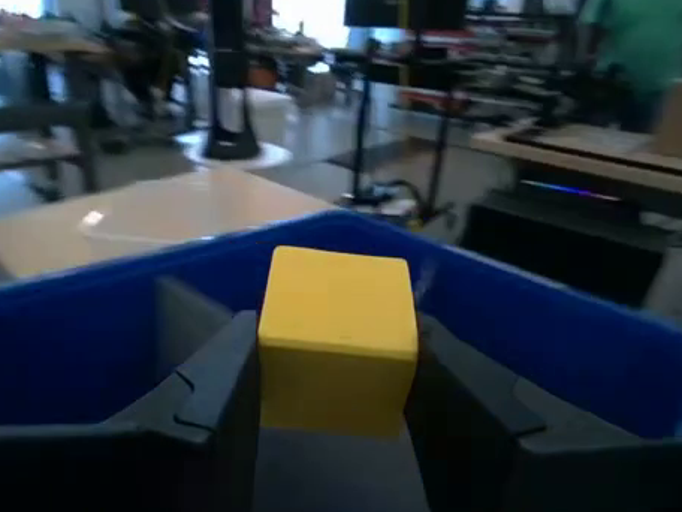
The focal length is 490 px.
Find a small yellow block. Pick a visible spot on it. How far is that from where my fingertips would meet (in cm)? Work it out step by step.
Where the fingertips would meet: at (331, 335), depth ≈ 10.9 cm
Small yellow block: at (337, 319), depth ≈ 10.1 cm
Forward = object depth - fingertip depth = 10.1 - 10.9 = -0.8 cm
Right of the fingertips ≈ 0.0 cm
Down from the fingertips ≈ -0.5 cm
Straight-line distance = √(forward² + right² + down²) = √((-0.8)² + 0.0² + (-0.5)²) = 0.9 cm
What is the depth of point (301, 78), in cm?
537.3
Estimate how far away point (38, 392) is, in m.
0.395
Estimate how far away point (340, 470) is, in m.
0.347
